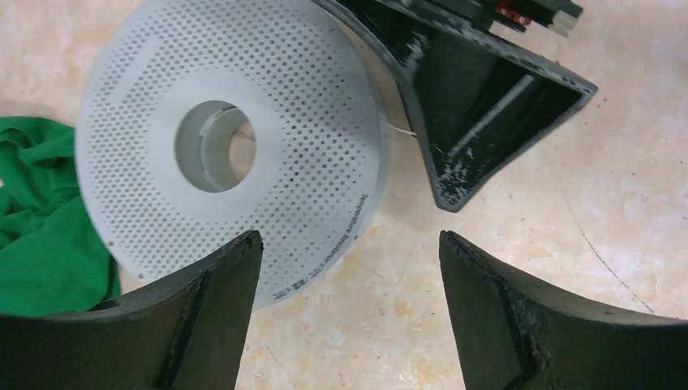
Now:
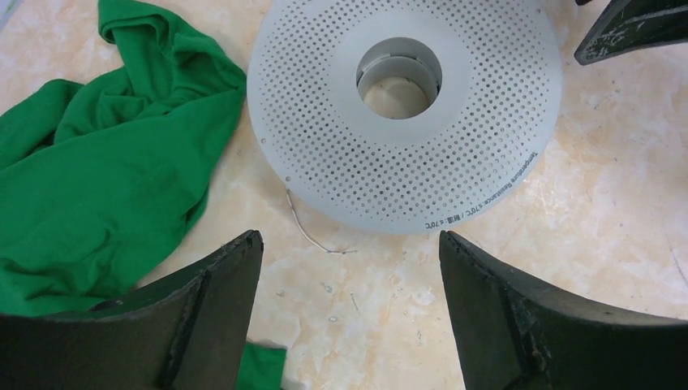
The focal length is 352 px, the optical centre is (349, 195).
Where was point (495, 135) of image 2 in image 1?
[319, 185]
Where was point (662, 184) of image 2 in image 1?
[560, 163]
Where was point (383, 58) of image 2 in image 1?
[216, 115]
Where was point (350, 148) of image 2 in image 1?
[186, 233]
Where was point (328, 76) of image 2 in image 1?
[148, 164]
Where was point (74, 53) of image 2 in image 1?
out of view
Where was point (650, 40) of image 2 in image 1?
moved
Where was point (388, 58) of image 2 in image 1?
[222, 113]
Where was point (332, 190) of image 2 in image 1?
hidden
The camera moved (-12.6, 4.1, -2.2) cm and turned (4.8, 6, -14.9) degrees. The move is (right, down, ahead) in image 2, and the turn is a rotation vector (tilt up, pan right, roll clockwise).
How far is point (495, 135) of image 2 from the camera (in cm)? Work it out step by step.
Same point in image 1: (319, 185)
Lens distortion: small
Corrected for the turn = (319, 185) rotated by (-4.8, -6, 14.9) degrees = (282, 202)
Shift in x = 282 − 495 = -213 px
Pixels from centre = 282 − 349 = -67 px
Depth = (focal length × move right − pixels from centre × move ahead) / shift = (352 × (-12.6) − (-67) × (-2.2)) / (-213) = (-4435.2 − 147.4) / (-213) = -4582.6 / (-213) = 21.5 cm
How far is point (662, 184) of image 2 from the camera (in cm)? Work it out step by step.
Same point in image 1: (560, 163)
Lens distortion: small
Corrected for the turn = (560, 163) rotated by (-4.8, -6, 14.9) degrees = (511, 241)
Shift in x = 511 − 662 = -151 px
Pixels from centre = 511 − 349 = 162 px
Depth = (focal length × move right − pixels from centre × move ahead) / shift = (352 × (-12.6) − 162 × (-2.2)) / (-151) = (-4435.2 − (-356.4)) / (-151) = -4078.8 / (-151) = 27.0 cm
